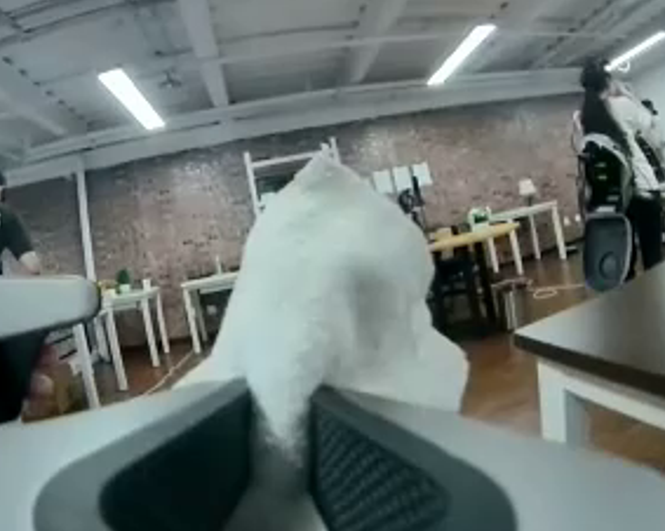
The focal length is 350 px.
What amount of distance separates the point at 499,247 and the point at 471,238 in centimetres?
250.8

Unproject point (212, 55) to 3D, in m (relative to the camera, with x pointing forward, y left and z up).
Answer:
(2.404, 0.940, 1.662)

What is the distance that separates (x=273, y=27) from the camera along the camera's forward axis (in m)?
2.661

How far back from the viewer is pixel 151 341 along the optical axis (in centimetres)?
324.4

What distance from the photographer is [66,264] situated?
347.8 cm

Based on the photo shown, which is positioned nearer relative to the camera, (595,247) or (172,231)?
(595,247)

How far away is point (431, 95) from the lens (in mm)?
4076

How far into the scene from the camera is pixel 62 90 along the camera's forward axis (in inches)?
102.57

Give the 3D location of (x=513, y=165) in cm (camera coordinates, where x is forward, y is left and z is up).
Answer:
(439.0, -242.2, 124.4)

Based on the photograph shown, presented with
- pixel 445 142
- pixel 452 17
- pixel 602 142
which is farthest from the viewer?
pixel 445 142

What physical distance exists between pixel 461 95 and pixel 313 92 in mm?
2036

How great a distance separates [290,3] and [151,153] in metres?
2.289

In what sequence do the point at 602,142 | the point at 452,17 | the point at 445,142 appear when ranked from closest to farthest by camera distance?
the point at 602,142 → the point at 452,17 → the point at 445,142

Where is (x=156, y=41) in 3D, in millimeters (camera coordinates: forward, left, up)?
(2386, 1474, 1866)

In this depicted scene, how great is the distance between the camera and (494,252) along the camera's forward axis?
4188 mm

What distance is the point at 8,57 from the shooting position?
6.053 feet

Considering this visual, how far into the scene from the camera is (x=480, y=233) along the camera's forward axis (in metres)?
2.200

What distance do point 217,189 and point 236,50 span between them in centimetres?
153.6

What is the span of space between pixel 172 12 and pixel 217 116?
1.328m

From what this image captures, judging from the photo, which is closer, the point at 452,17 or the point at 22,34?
the point at 22,34

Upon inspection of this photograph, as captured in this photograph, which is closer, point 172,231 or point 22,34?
point 22,34

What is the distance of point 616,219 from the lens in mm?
1648

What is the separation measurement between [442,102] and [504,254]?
2073 mm
